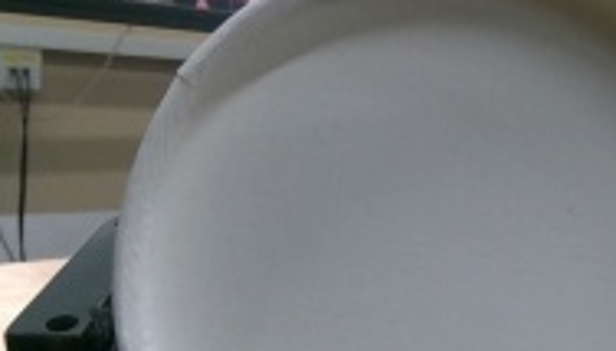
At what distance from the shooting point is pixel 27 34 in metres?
1.444

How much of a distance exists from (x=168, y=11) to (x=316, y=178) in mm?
1157

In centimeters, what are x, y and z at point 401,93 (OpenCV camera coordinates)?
(1.0, -0.9, 7.6)

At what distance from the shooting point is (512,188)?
0.072m

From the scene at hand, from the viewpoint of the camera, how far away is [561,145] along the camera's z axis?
7.3cm

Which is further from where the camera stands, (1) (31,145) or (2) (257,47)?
(1) (31,145)

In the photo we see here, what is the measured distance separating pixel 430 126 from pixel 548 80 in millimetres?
13

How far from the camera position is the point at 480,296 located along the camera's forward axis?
0.071 meters

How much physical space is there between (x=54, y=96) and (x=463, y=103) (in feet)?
5.013

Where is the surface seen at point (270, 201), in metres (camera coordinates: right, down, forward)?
(-0.004, 0.003, 0.076)

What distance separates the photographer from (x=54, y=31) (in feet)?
4.818

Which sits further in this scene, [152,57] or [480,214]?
[152,57]

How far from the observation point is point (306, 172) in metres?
0.076

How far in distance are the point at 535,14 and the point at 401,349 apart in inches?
1.50

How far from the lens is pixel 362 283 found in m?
0.073

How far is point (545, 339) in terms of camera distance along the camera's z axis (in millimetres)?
70

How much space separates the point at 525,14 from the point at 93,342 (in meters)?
0.057

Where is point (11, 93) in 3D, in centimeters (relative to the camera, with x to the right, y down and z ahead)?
(-57.6, -15.7, 144.6)

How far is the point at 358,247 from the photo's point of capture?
0.240ft

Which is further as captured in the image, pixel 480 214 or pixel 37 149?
pixel 37 149

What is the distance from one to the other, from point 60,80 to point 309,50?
151.5cm
